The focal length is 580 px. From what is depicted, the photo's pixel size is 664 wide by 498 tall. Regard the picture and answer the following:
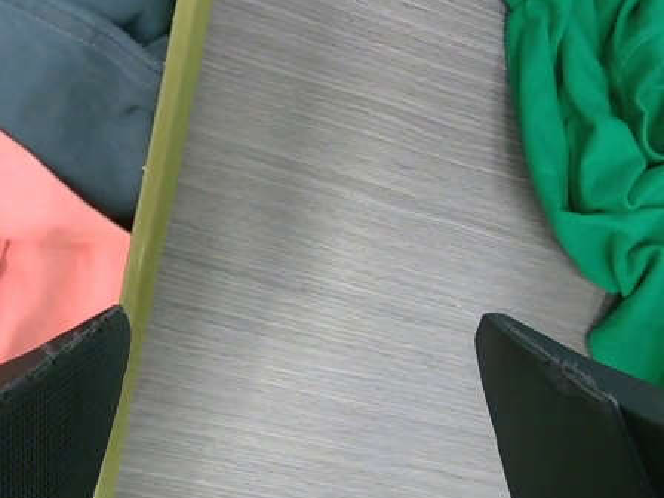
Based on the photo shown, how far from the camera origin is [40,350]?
0.369 feet

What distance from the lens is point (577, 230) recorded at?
0.335 metres

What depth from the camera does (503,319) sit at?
13.6cm

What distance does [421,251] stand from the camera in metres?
0.346

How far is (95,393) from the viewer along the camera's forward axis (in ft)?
0.404

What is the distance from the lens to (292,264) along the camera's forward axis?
1.094 ft

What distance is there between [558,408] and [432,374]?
0.256m

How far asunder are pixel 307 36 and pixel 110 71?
0.138m

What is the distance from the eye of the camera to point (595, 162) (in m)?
0.326

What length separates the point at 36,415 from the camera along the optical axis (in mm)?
96

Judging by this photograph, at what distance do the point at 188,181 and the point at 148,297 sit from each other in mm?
163

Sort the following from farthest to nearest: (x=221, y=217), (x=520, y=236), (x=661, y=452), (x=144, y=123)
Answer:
1. (x=520, y=236)
2. (x=221, y=217)
3. (x=144, y=123)
4. (x=661, y=452)

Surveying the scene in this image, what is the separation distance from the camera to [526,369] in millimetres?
117

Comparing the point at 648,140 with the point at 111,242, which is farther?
the point at 648,140

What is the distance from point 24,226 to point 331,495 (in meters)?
0.234

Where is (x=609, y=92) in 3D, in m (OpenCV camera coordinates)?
(0.158, -0.089, 0.333)

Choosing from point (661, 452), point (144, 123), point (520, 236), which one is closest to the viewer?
point (661, 452)

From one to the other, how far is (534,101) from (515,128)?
22 millimetres

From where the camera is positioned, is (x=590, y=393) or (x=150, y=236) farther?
(x=150, y=236)

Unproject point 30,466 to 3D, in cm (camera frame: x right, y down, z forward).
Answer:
(-5.0, 3.6, 9.4)

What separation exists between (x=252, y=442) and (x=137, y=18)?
0.771 ft

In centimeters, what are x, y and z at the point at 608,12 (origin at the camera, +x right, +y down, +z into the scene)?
(16.1, -13.8, 33.9)

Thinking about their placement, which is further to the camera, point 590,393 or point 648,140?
point 648,140
